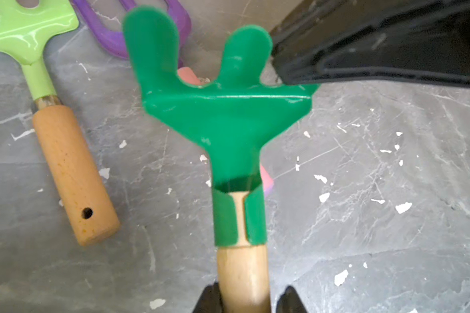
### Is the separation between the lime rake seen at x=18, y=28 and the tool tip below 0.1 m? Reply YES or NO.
NO

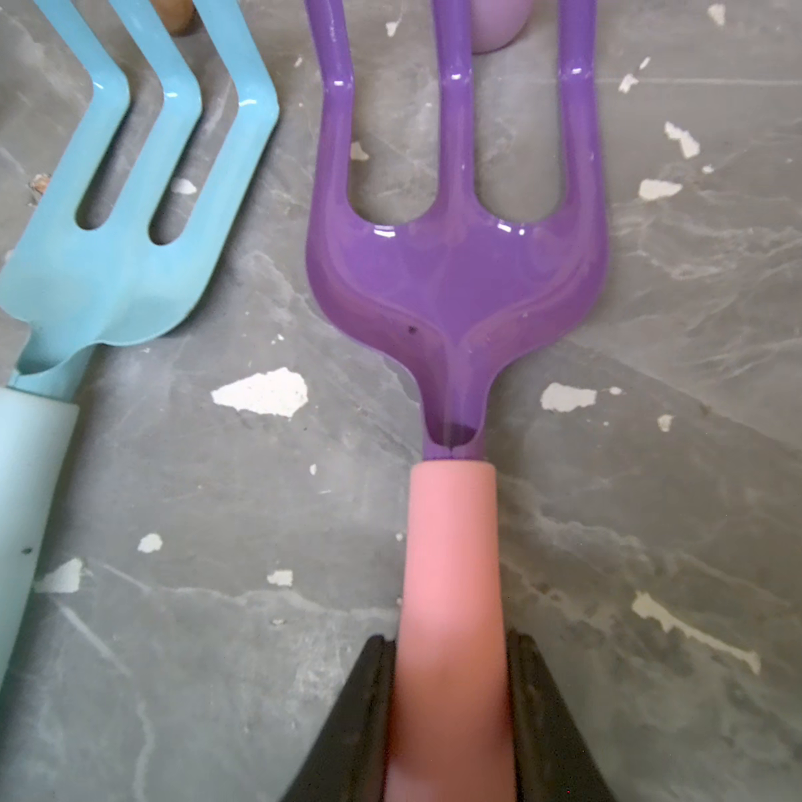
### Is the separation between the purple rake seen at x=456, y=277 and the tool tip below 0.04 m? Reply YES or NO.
NO

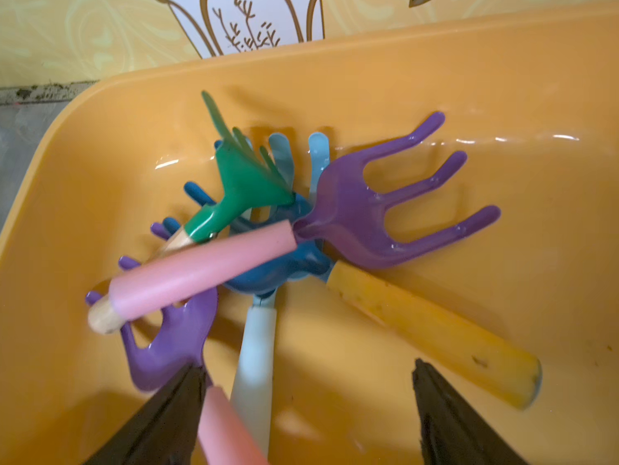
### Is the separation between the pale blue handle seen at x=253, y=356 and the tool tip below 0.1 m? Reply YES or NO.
YES

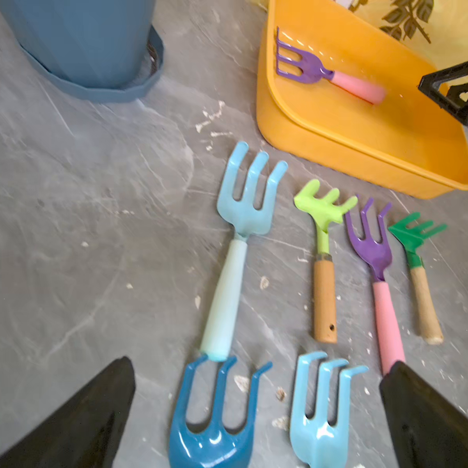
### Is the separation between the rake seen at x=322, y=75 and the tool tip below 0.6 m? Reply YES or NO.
YES

